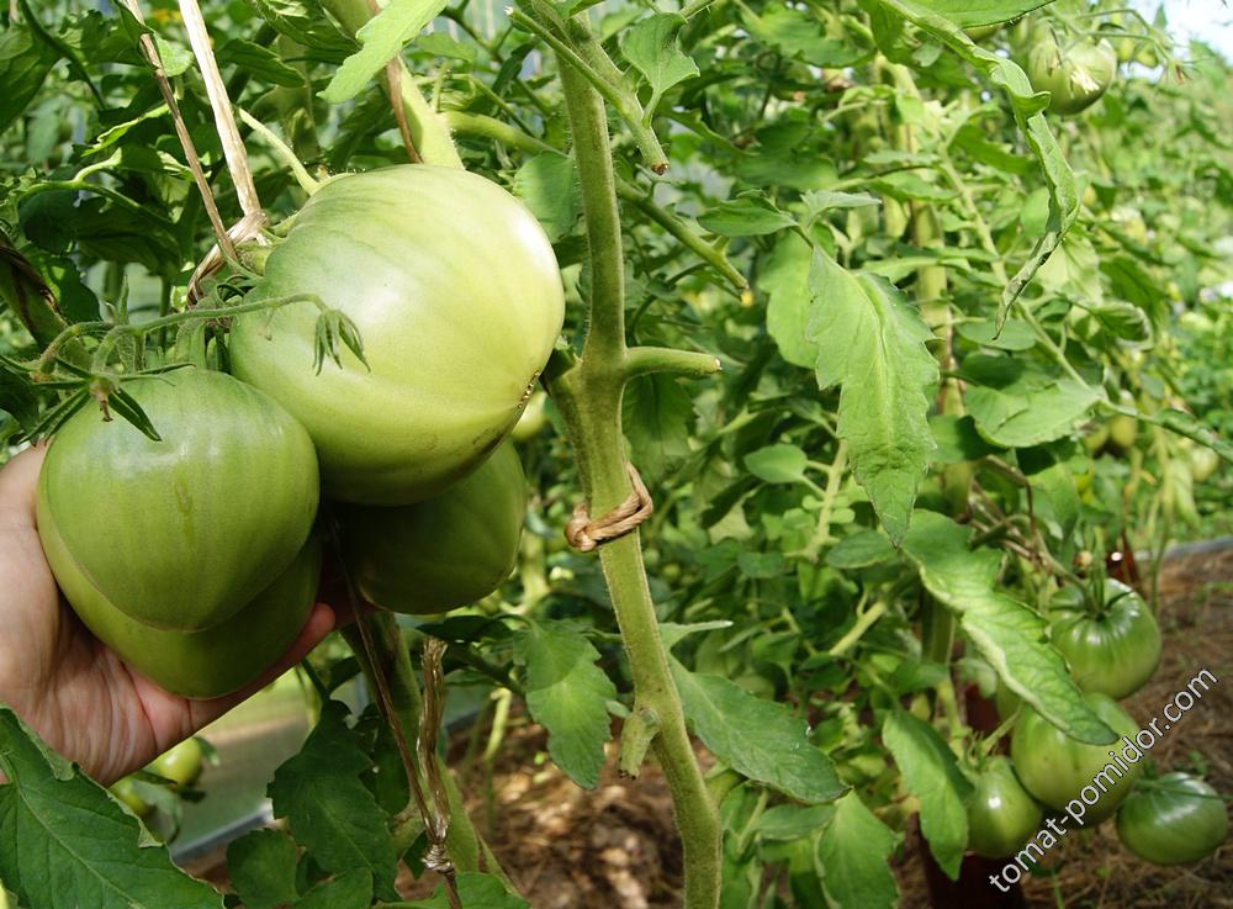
I'm curious how wide the large green tomato at <411, 322> is. Measure in centimetres. About 10.2 cm, judging by the image.
If you measured from the camera, would the serrated leaf at <876, 382> or the unripe tomato cluster at <271, 424> be closer? The unripe tomato cluster is in front.
How much jaw opening does the small green tomato in background at <1001, 812> require (centimetres)? It measures about 5.2 cm.
